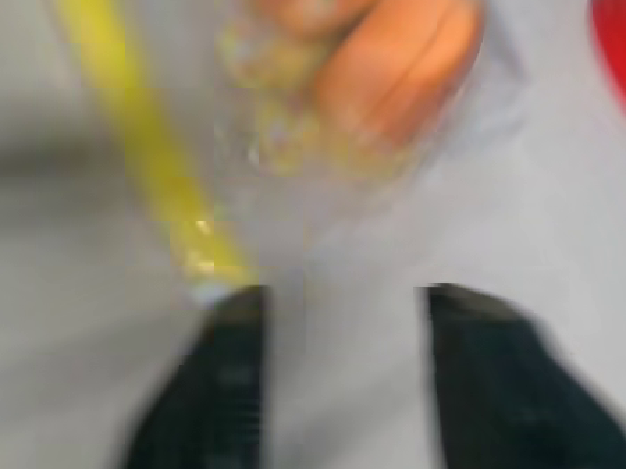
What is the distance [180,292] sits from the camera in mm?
131

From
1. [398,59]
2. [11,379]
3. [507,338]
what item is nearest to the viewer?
[507,338]

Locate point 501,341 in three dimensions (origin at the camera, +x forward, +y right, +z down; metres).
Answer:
(0.072, 0.025, 0.014)

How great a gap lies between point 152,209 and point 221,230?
0.019m

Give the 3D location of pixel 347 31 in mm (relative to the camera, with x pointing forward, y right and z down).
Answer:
(176, 11, -65)

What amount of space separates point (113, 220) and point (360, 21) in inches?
3.96

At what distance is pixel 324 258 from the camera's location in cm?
15.7

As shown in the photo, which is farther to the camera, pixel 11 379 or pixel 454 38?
pixel 454 38

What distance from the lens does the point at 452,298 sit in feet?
0.285

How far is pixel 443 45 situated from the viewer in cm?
17.3

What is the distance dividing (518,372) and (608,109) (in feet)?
1.086

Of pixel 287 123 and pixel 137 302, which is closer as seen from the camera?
pixel 137 302

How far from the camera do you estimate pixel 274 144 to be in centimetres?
16.5

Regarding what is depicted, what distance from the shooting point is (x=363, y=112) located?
6.78 inches

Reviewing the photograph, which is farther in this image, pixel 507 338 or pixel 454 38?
pixel 454 38

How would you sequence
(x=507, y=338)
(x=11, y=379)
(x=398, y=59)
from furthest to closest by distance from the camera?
(x=398, y=59), (x=11, y=379), (x=507, y=338)

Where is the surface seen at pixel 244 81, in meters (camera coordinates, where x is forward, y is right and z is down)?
(0.165, -0.021, -0.046)

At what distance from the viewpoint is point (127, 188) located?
13.1 cm

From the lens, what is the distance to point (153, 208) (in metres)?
0.134

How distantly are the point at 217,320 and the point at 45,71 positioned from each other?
85mm

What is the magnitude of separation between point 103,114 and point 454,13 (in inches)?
4.45

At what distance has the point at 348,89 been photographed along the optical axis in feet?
0.562
